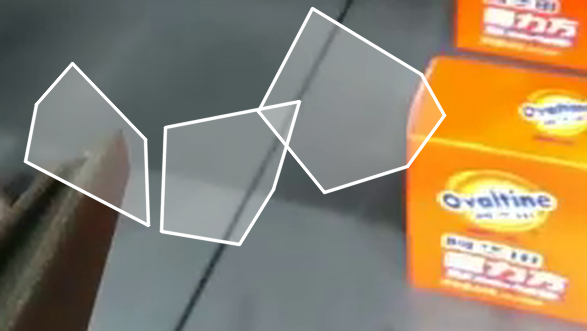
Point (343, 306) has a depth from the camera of 0.29 meters.
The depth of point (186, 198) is 0.34 meters.
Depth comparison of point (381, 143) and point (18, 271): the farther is point (381, 143).
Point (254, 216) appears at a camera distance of 0.33 meters.
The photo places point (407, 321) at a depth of 0.28 meters.
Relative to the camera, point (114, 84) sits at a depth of 0.40 meters.
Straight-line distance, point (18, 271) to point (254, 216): 0.24 meters.
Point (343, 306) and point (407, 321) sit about 0.03 meters from each other.
